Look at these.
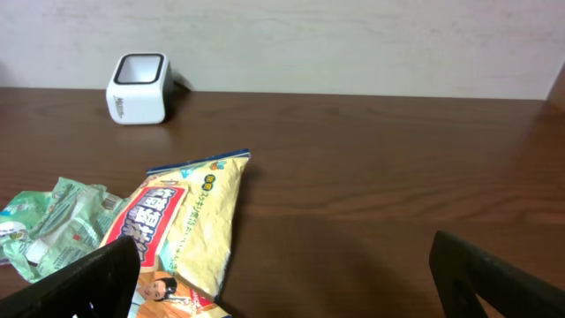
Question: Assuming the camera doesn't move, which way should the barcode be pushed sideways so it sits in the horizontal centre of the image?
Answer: Right.

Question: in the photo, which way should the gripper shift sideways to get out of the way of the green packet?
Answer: Right.

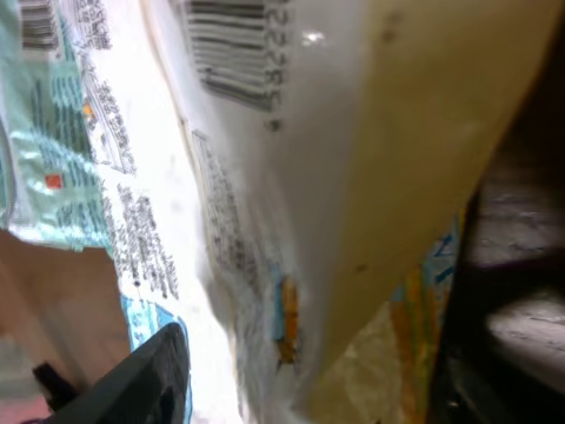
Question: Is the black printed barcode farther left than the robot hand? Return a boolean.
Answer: True

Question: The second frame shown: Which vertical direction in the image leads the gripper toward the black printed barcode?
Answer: Up.

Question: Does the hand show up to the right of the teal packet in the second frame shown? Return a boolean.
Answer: True

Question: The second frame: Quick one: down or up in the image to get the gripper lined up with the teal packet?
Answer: Up.

